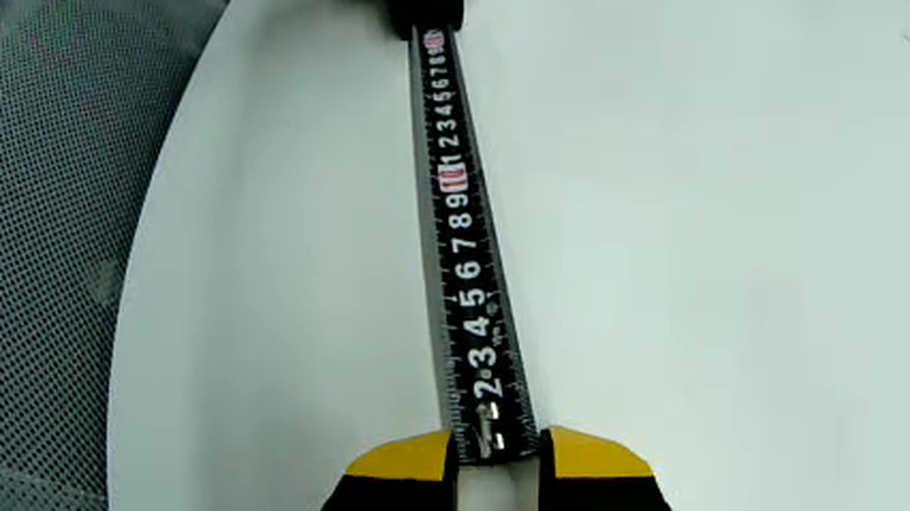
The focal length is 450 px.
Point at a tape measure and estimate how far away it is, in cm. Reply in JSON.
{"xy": [490, 417], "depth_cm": 12.1}
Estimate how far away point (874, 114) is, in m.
0.190
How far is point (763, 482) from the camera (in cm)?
10.7
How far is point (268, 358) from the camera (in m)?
0.142
